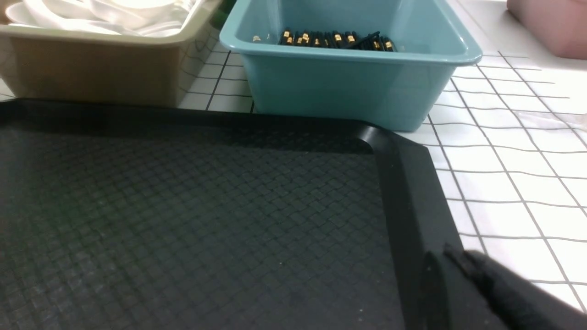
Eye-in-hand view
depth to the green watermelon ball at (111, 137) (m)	not in this picture
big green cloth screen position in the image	not in the image
the point at (374, 14) distance from the tray at (408, 183) (m)	0.385
